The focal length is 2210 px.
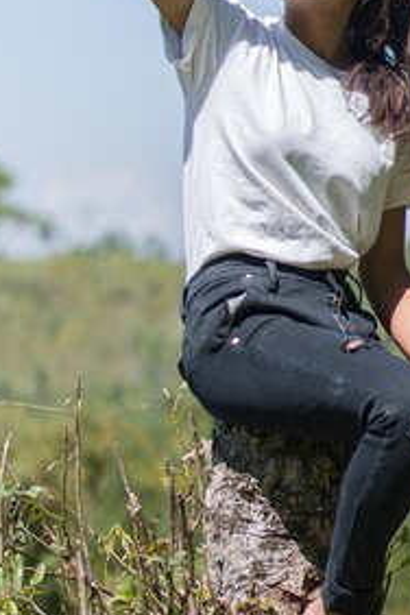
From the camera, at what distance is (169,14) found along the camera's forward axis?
4141mm

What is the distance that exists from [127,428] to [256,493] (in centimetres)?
847

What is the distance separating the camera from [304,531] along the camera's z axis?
13.7 ft

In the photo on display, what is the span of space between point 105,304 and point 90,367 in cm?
406

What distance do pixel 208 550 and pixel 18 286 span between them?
3631 centimetres

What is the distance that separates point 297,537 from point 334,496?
4.3 inches

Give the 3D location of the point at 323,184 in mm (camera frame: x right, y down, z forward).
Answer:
(223, -231, 4140)

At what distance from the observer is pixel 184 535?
4.27 meters

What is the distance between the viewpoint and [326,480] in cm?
419

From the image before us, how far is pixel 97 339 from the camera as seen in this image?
37887mm

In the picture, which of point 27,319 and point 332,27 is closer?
point 332,27

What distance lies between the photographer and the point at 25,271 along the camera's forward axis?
40.7 m

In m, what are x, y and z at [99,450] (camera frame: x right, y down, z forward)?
(-0.56, 0.76, 11.83)

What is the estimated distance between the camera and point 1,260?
1588 inches

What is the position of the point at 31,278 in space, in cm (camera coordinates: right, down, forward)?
(-318, -54, 4053)

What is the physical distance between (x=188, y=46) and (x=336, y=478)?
2.83ft

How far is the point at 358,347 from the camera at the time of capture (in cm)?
396

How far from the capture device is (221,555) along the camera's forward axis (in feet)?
13.9

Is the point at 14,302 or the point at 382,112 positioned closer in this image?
the point at 382,112

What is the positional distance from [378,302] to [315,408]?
71 centimetres

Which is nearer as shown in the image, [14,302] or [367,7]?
[367,7]
